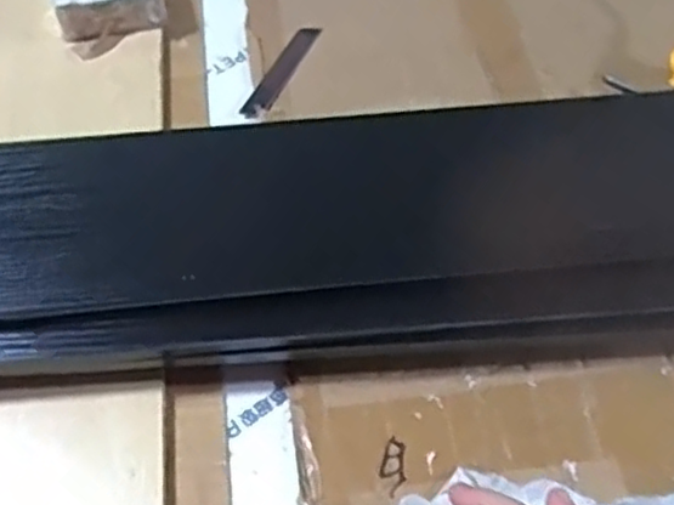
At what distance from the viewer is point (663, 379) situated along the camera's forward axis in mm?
520

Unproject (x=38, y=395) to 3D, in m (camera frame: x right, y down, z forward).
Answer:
(-0.178, 0.085, 0.477)

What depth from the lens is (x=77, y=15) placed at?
599mm

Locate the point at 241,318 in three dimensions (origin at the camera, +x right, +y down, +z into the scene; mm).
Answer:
(-55, 38, 463)

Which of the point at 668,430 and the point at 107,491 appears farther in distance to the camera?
the point at 668,430

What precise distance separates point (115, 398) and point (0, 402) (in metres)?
0.069

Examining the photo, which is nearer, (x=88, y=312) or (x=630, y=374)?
(x=88, y=312)

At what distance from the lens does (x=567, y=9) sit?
2.163 feet

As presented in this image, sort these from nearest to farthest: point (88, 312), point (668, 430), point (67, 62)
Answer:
1. point (88, 312)
2. point (668, 430)
3. point (67, 62)

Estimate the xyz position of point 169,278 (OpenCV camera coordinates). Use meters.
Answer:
(-0.094, 0.015, 0.451)

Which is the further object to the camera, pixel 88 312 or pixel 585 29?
pixel 585 29

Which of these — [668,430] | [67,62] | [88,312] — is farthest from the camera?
[67,62]

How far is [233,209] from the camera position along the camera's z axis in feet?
1.522

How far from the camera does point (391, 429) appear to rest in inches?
19.34

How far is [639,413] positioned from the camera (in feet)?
1.667

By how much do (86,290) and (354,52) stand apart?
0.968 ft

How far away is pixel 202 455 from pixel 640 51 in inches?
17.73

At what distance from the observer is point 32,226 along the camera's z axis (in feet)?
1.522

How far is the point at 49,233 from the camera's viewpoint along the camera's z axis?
1.520 ft

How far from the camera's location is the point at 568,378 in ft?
1.687

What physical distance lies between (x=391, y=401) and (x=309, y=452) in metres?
0.060

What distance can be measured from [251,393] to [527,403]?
0.555ft

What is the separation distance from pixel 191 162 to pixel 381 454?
0.677 ft
